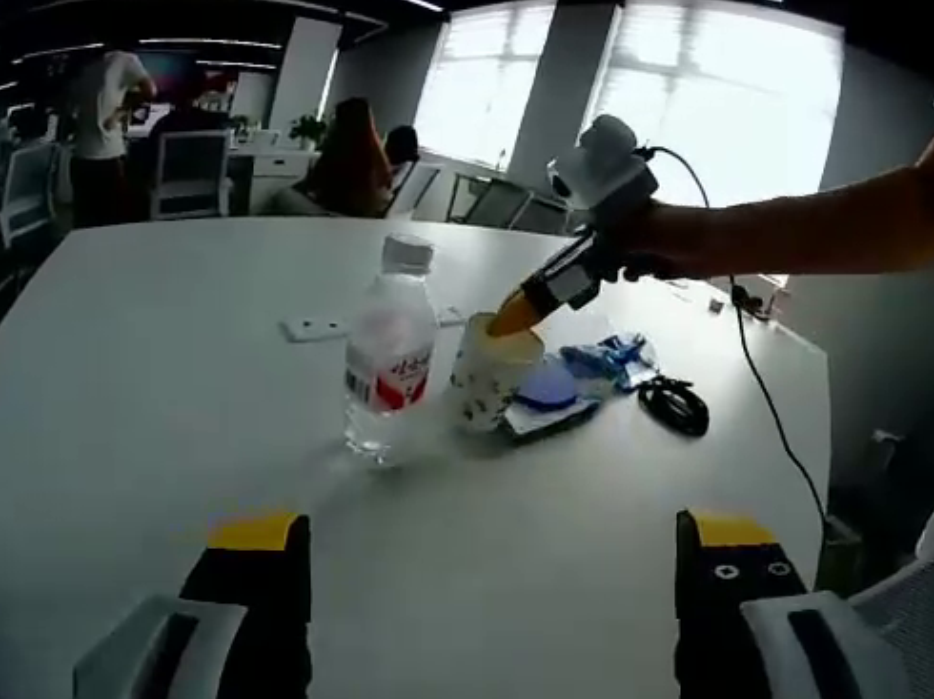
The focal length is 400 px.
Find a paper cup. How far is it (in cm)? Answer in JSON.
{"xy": [492, 368], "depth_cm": 30.4}
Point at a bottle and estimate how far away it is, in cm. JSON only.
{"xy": [391, 339], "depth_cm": 25.2}
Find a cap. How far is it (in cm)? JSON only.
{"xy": [408, 254], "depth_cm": 24.1}
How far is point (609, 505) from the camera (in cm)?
32.8
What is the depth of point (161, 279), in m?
0.448
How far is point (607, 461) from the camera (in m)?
0.384
